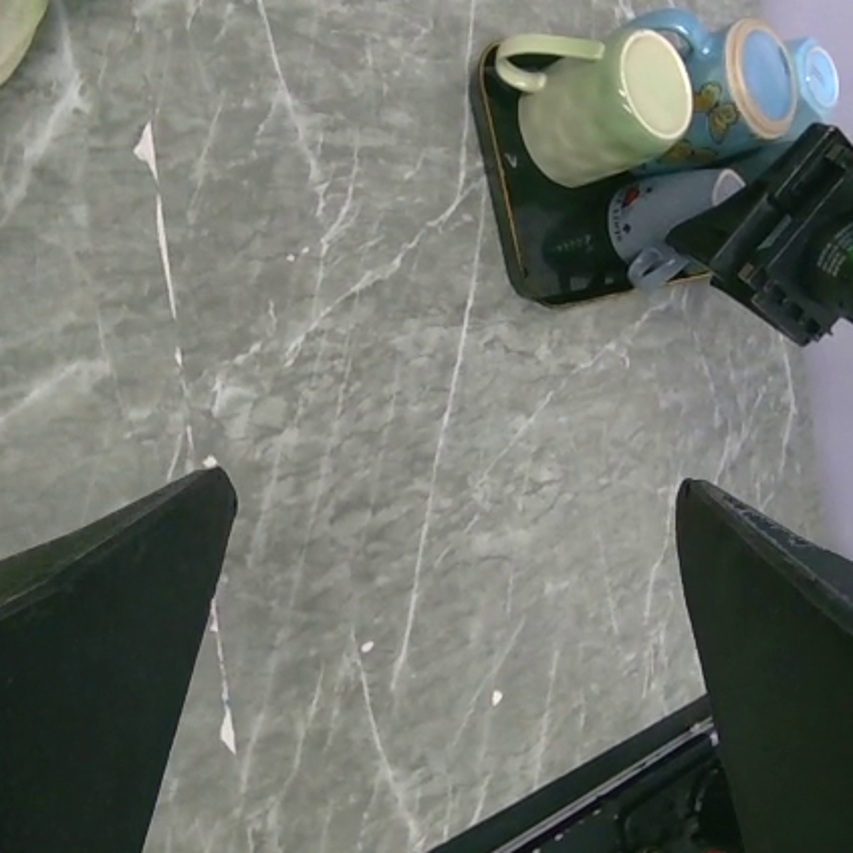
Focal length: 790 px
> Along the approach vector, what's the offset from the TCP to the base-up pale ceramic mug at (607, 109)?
37.5 centimetres
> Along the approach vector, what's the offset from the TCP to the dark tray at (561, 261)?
35.7 centimetres
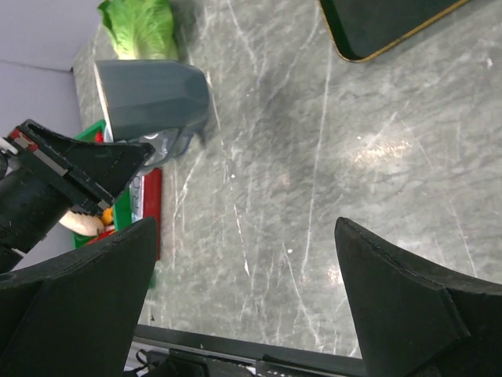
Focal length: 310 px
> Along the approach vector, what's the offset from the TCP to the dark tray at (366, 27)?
25.9 centimetres
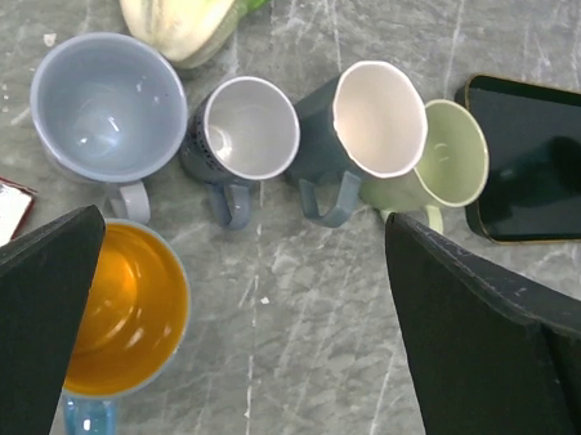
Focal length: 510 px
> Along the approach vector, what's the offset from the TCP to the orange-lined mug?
3.3 centimetres
